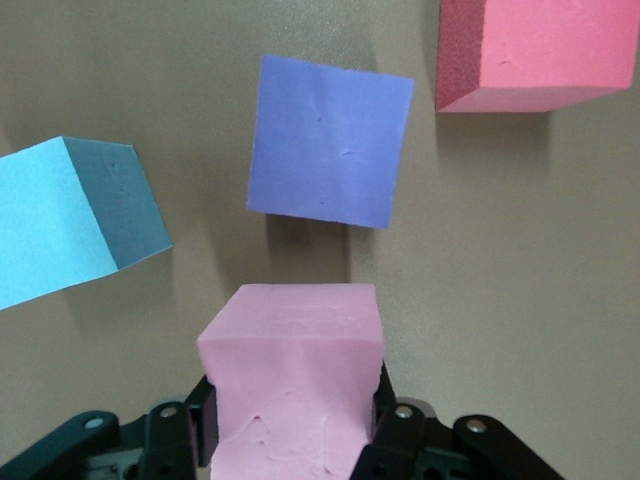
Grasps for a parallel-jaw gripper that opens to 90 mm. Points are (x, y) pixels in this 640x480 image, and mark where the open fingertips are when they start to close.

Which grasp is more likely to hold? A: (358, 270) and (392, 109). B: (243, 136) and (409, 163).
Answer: B

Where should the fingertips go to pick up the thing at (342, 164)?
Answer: [[241, 136], [411, 163]]

